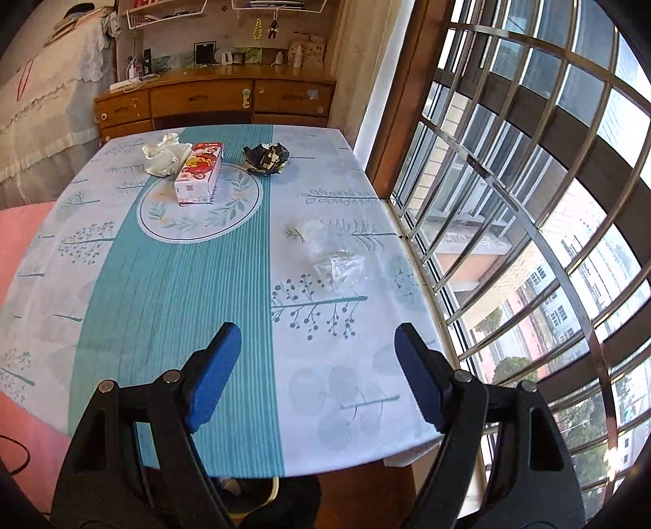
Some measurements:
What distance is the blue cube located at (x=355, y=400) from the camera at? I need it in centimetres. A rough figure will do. I don't see any blue cube in this image.
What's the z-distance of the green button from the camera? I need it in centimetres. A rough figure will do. I don't see a green button.
